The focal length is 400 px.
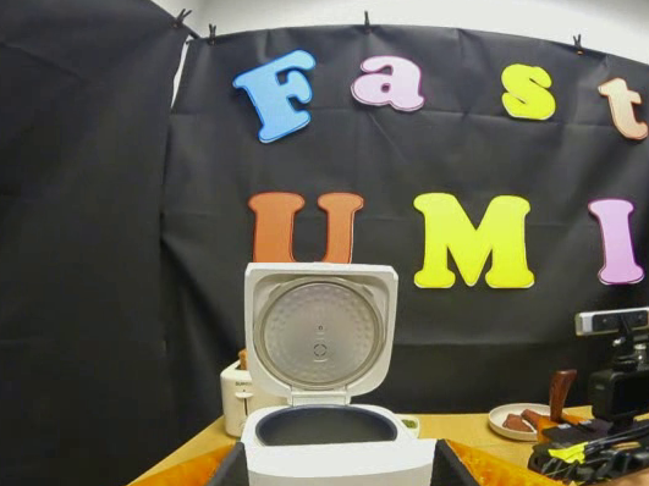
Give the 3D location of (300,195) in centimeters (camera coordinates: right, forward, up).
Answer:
(-7.0, 109.0, 15.1)

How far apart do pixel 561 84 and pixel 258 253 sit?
117.5cm

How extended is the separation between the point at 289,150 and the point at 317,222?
0.859 ft

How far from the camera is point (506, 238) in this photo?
1011 mm

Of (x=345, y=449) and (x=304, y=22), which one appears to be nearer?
(x=345, y=449)

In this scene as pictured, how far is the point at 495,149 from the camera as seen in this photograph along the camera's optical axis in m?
1.053

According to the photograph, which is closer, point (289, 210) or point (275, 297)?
point (275, 297)

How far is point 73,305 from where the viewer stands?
0.774 meters

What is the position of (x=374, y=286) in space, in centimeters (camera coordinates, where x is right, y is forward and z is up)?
(7.4, 56.8, -7.2)

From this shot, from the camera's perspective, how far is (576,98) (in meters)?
1.030

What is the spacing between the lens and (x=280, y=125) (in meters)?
1.122

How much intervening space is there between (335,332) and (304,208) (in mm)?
585

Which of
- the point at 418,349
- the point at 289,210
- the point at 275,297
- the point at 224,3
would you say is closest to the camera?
the point at 275,297

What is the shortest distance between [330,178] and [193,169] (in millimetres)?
405

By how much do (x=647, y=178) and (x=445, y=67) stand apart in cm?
77.4

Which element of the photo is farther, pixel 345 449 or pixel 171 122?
pixel 171 122

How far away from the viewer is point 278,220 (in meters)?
1.080

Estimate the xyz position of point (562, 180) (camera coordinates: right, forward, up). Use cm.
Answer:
(71.2, 100.9, 23.6)

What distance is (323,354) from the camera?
567 millimetres

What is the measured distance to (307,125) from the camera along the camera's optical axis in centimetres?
111.9

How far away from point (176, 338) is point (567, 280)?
1.138 meters

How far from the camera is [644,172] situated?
926 mm

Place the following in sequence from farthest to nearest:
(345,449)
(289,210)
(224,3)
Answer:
(224,3)
(289,210)
(345,449)
